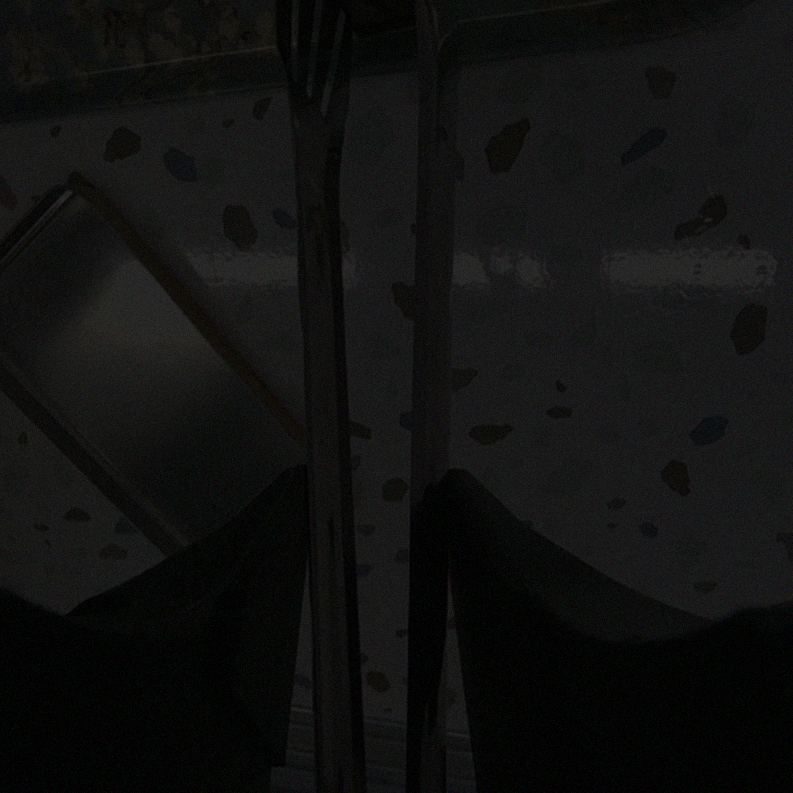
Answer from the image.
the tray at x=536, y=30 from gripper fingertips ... 152 mm
